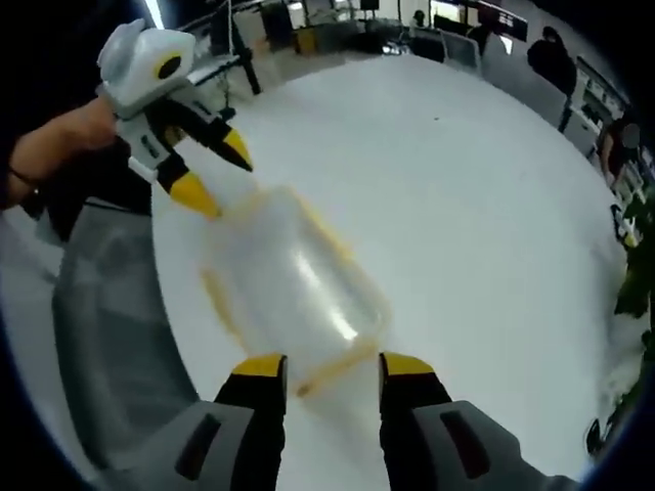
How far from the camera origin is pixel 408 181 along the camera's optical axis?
0.912ft

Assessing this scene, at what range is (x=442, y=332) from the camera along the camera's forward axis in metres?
0.188

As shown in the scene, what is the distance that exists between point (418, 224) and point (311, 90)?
19.47 inches

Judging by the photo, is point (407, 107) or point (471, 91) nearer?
point (407, 107)

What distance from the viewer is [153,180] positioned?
4.92 inches

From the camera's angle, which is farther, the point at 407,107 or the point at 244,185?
the point at 407,107

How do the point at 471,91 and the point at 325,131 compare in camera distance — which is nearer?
the point at 325,131

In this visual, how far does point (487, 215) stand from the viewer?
23.9 cm

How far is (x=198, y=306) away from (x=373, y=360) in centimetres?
21.7

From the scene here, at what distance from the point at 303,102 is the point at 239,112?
0.638 feet

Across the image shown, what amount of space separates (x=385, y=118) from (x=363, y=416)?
47.4cm

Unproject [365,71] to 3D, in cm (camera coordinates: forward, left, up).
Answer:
(53.3, -11.7, 60.3)

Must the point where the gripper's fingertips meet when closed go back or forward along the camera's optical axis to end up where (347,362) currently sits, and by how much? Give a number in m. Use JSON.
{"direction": "forward", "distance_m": 0.061}

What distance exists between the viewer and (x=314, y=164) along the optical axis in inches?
12.36

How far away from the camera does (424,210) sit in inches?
10.00

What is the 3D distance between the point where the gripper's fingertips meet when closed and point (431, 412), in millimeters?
82

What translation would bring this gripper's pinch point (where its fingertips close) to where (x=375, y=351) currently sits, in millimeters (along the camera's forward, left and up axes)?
(62, -31, -41)

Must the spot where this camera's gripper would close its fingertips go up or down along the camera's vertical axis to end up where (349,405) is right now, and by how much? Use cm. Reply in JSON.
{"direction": "down", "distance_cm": 9.2}

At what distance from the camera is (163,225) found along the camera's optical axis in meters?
0.311

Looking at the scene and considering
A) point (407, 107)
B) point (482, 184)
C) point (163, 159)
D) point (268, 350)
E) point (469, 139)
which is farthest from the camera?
point (407, 107)

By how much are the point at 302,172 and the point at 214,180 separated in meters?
0.170

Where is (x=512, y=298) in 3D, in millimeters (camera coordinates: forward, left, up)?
(187, -216, -56)

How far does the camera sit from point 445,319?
0.193 meters

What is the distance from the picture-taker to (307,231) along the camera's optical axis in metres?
0.260

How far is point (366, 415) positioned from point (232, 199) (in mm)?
332

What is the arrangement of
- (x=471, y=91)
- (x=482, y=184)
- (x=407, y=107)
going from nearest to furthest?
(x=482, y=184), (x=407, y=107), (x=471, y=91)

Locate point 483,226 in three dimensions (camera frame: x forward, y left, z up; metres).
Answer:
(0.233, -0.201, 0.032)
